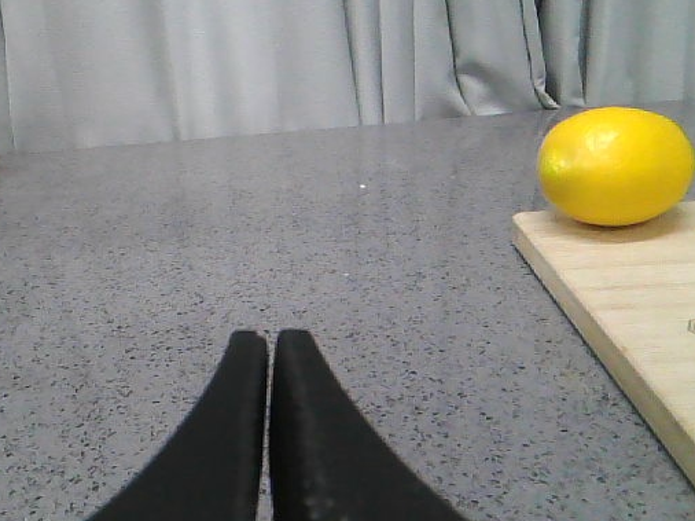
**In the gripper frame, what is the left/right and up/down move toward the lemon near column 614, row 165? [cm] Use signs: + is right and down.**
(17.3, 3.7)

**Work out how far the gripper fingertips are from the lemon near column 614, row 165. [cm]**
28.3

